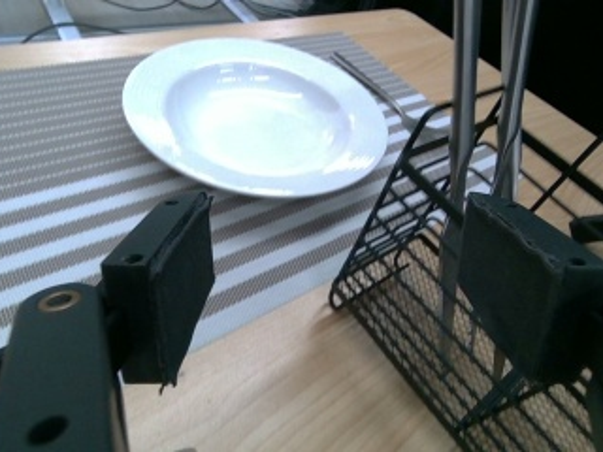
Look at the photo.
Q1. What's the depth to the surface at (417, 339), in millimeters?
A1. about 256 mm

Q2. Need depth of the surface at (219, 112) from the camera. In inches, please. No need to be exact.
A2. about 14 in

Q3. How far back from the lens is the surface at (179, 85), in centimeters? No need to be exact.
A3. about 34 cm

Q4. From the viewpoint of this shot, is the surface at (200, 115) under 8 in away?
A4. no

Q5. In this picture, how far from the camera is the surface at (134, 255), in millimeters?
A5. about 75 mm

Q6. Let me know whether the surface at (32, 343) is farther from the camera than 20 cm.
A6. no

